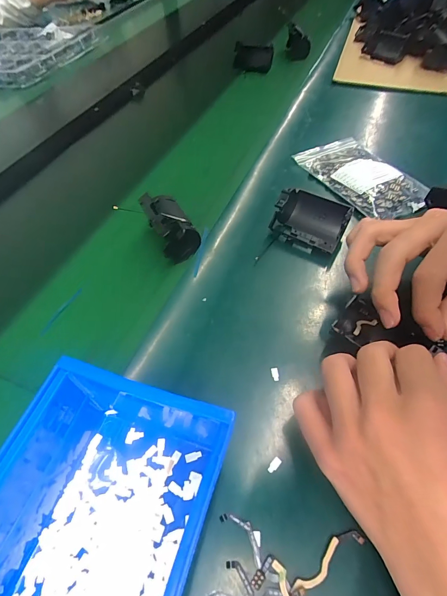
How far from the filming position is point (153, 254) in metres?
0.359

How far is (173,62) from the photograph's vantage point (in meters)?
0.708

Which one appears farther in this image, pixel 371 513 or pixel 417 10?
pixel 417 10

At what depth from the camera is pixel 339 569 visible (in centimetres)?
18.7

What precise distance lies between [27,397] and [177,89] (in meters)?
0.666

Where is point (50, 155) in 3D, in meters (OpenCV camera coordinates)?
(-0.263, -0.217, 0.498)

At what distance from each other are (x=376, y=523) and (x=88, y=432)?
0.601 feet

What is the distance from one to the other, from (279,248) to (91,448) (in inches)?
9.59

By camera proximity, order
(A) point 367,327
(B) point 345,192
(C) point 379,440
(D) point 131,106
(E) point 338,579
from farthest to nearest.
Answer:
1. (D) point 131,106
2. (B) point 345,192
3. (A) point 367,327
4. (E) point 338,579
5. (C) point 379,440

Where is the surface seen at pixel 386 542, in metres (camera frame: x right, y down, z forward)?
(0.080, 0.120, 0.160)

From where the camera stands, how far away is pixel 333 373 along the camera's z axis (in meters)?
0.199

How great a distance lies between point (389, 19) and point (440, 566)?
831 mm

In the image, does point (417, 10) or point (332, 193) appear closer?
point (332, 193)

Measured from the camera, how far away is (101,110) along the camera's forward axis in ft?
1.862

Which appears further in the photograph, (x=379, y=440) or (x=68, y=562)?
(x=68, y=562)

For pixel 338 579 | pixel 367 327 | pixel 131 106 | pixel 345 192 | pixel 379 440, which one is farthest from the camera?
pixel 131 106

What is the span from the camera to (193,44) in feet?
2.489

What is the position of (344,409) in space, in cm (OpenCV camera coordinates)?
(6.7, 6.2, 18.0)

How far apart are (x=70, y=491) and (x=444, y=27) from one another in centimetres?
81.4

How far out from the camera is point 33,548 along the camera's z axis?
191 mm

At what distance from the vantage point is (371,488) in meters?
0.164

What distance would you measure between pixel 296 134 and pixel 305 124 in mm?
30

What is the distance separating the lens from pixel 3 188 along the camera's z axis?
1.461 ft
